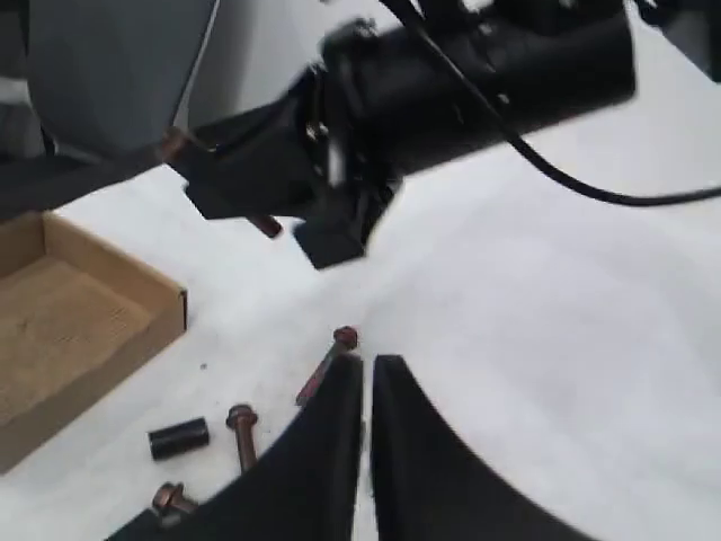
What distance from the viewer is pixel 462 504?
6.6cm

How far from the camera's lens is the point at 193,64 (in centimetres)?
79.0

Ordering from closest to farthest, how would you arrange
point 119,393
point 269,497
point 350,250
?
point 269,497
point 350,250
point 119,393

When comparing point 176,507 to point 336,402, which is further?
point 176,507

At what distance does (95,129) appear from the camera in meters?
0.974

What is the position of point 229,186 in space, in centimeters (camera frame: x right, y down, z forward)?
(-6.2, -2.8, 25.9)

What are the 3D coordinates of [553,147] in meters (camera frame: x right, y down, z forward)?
(0.229, -0.119, 0.667)

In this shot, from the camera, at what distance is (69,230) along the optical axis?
0.443m

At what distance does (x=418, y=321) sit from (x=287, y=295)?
0.355ft

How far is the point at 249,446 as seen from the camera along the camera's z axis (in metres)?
0.335

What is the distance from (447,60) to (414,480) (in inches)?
6.28

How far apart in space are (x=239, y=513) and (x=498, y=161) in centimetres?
66.5

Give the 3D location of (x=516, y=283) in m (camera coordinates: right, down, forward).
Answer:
(0.140, 0.033, 0.503)

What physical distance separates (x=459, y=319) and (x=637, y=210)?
12.11 inches

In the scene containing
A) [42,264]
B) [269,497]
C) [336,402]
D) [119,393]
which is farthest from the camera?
[42,264]

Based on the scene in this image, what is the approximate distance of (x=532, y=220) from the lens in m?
0.590

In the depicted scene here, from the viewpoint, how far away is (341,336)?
1.351ft

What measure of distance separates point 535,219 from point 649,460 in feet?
0.916

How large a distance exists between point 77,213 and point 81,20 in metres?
0.559

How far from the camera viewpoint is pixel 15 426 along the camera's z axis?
0.304 metres

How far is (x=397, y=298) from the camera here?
1.531 ft

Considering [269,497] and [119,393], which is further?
[119,393]

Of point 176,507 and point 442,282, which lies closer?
point 176,507
